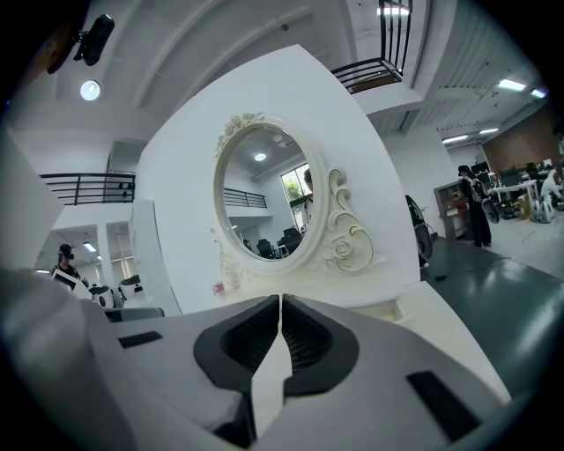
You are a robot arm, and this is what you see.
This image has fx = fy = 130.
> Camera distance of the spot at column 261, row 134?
about 49.5 centimeters
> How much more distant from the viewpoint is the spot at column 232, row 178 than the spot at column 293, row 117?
about 18.3 centimeters
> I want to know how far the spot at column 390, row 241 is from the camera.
about 33.7 centimeters
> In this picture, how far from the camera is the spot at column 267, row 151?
about 48.8 centimeters
